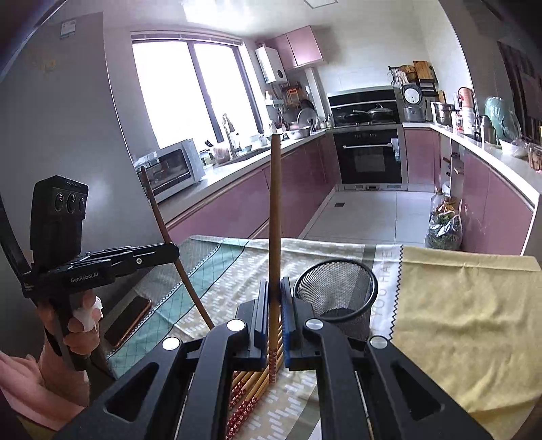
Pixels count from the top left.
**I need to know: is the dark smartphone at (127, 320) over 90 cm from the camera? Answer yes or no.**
no

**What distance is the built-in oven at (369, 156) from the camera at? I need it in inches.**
The camera sees the built-in oven at (369, 156) at a depth of 80.9 in.

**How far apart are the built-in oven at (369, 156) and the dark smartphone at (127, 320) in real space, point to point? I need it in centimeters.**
The built-in oven at (369, 156) and the dark smartphone at (127, 320) are 246.9 cm apart.

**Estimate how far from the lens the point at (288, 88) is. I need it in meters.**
From the lens, the point at (288, 88) is about 2.321 m away.

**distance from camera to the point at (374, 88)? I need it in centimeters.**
In camera coordinates, the point at (374, 88) has a depth of 184.3 cm.

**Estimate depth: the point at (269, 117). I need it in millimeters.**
The point at (269, 117) lies at roughly 2169 mm from the camera.

